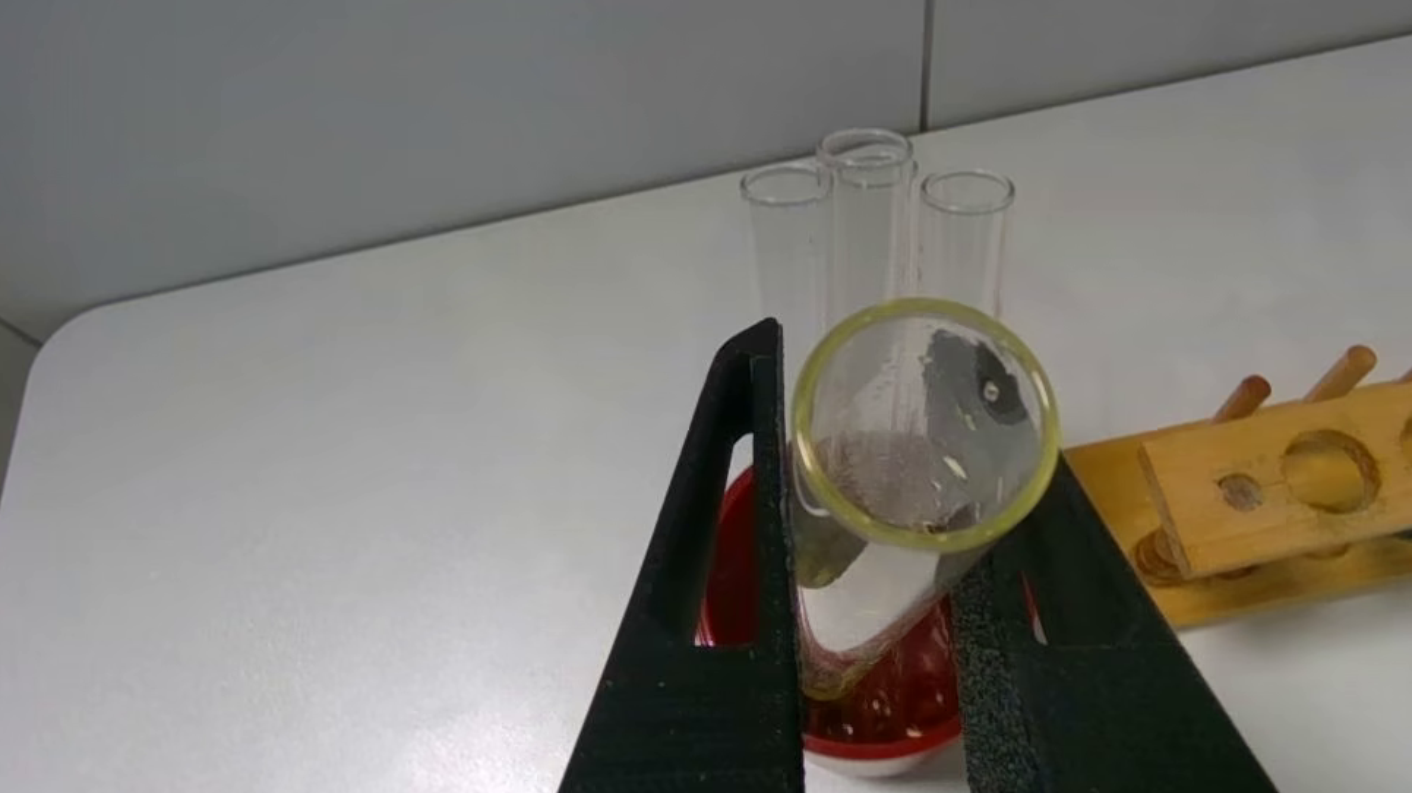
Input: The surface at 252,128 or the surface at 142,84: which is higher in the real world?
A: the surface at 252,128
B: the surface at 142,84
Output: B
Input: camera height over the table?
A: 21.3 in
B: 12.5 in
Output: B
